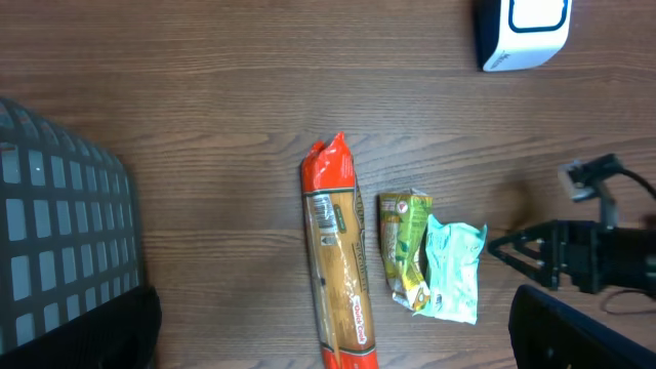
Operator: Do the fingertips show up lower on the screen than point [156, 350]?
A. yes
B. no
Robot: B. no
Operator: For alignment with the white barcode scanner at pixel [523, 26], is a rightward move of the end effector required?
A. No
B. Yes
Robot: B. Yes
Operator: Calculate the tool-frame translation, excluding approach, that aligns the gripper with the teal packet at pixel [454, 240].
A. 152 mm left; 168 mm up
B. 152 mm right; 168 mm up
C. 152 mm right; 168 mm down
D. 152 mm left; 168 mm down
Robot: C. 152 mm right; 168 mm down
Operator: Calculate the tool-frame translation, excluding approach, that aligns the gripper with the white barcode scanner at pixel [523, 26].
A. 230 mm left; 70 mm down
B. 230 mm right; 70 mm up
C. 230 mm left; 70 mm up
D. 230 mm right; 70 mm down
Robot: B. 230 mm right; 70 mm up
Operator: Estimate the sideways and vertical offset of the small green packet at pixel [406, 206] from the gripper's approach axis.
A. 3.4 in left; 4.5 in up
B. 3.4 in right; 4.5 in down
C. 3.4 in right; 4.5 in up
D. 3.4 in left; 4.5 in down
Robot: B. 3.4 in right; 4.5 in down
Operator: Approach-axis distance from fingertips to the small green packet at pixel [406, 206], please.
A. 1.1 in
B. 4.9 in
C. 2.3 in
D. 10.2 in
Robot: D. 10.2 in
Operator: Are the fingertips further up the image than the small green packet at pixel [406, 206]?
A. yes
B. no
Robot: B. no
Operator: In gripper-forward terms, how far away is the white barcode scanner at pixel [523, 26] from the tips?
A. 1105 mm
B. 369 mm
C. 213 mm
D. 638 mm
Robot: B. 369 mm
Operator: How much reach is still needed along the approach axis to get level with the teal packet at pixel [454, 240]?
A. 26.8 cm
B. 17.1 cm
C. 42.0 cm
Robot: A. 26.8 cm
